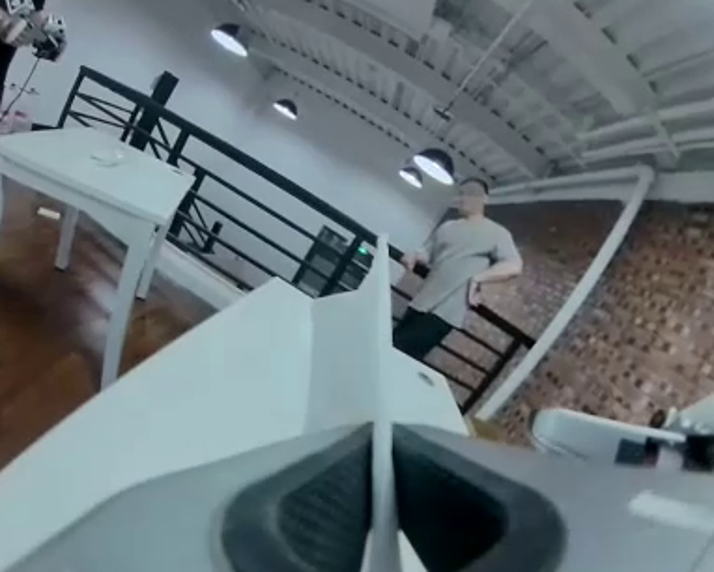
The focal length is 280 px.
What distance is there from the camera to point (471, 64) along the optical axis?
191.9cm

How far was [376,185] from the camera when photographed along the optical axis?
5.399 metres

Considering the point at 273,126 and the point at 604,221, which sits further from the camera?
the point at 273,126

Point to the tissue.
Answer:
(372, 343)

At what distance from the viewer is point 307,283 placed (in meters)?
6.673

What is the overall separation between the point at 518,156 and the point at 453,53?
1.476m

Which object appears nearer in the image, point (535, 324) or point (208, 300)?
point (208, 300)

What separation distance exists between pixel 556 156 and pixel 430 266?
109.64 inches

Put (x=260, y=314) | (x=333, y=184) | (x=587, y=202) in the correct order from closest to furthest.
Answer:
(x=260, y=314)
(x=587, y=202)
(x=333, y=184)

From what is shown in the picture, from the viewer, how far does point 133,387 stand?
26.2 cm

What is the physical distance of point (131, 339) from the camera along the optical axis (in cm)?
114.0

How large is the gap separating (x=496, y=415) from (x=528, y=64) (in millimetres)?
2977

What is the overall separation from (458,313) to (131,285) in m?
1.478

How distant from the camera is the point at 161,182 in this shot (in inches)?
35.86

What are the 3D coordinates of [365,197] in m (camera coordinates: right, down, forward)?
(0.162, -1.779, 5.449)

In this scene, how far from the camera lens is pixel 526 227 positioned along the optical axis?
9.639 ft

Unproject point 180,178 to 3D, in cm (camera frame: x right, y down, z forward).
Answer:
(-78.9, -47.7, 109.8)

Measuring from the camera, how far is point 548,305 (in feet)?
6.784

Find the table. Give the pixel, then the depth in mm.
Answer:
[182, 399], 295 mm
